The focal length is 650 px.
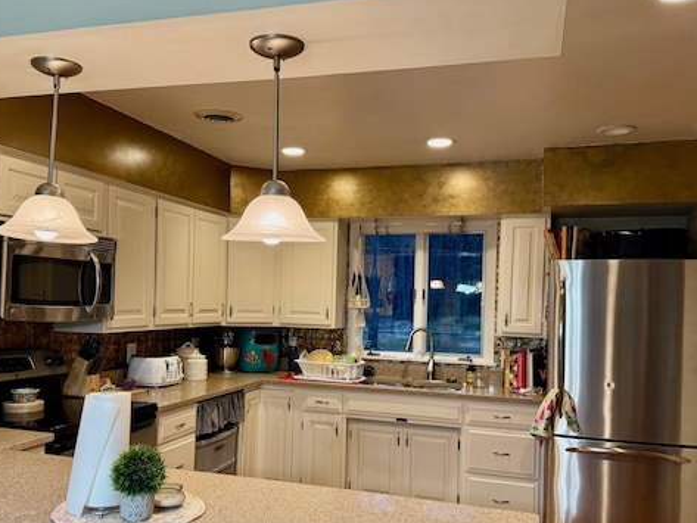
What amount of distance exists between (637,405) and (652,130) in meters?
1.43

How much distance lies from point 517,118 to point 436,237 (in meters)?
1.58

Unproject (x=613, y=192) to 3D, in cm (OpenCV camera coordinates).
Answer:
(148, -39, 372)

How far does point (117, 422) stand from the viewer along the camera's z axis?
1514 millimetres

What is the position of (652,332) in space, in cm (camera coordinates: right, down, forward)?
(158, 37, 346)

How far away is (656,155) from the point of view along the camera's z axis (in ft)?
12.0

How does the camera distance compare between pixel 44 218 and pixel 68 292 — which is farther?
pixel 68 292

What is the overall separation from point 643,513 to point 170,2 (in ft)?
11.2

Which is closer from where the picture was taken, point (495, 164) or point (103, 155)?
point (103, 155)

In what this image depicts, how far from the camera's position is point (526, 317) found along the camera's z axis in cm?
420

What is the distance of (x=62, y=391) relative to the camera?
308 centimetres

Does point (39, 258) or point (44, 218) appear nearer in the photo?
point (44, 218)

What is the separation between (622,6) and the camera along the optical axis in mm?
1948

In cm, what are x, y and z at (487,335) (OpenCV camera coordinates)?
(97, 52, 459)

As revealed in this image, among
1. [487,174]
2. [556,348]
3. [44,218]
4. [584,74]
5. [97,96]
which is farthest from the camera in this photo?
[487,174]

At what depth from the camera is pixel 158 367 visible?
3.68 m

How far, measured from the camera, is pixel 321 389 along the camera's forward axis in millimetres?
4223

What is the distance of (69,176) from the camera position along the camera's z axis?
9.53 ft

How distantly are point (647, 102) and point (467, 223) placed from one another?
184cm

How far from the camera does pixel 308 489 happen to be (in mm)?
1814

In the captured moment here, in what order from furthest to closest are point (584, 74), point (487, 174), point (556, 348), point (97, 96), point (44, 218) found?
point (487, 174) → point (556, 348) → point (97, 96) → point (584, 74) → point (44, 218)

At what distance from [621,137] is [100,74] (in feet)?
9.20

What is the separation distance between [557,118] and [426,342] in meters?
2.00
